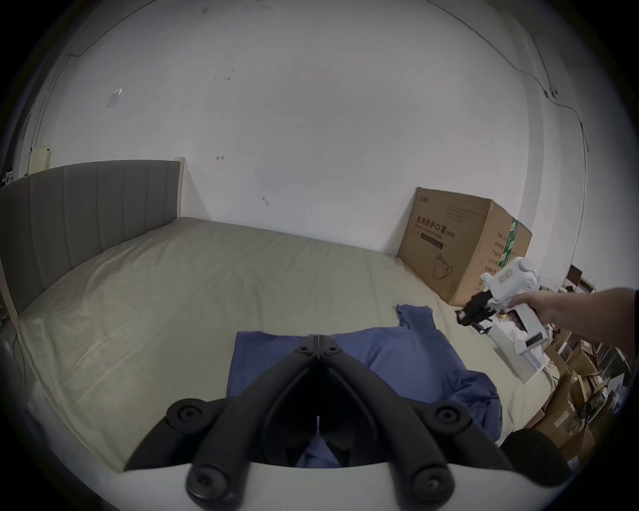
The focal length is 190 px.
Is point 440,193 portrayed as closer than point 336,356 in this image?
No

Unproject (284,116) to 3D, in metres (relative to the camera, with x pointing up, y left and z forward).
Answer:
(0.809, 0.204, 0.889)

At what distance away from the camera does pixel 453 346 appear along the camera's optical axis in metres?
0.437

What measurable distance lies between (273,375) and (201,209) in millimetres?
1275

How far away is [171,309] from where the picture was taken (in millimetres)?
345

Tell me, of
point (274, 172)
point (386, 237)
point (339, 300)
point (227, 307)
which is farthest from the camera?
point (386, 237)

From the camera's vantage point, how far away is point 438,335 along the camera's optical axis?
46.4 centimetres

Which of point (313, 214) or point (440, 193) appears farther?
point (313, 214)

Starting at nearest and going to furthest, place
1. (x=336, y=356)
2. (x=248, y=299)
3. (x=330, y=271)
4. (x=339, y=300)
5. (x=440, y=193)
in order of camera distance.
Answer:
(x=336, y=356)
(x=248, y=299)
(x=339, y=300)
(x=330, y=271)
(x=440, y=193)

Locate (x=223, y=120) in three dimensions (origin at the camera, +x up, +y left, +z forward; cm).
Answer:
(82.2, 58.2, 85.0)

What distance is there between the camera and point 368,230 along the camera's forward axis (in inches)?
46.81

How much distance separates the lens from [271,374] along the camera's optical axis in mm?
69

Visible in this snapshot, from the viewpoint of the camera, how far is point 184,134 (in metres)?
0.839

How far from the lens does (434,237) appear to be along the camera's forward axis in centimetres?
89.7

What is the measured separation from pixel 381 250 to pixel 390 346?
35.96 inches

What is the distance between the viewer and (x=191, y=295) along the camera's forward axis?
412mm

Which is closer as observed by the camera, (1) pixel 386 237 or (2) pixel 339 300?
(2) pixel 339 300

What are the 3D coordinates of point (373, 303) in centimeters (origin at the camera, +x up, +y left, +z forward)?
(-15.3, -17.4, 58.8)

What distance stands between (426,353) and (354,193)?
94.3 cm

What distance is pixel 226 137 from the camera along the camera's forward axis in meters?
0.897

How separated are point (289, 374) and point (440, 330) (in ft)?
1.939

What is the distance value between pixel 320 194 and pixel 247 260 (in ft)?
2.063

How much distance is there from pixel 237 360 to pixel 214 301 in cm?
18.6
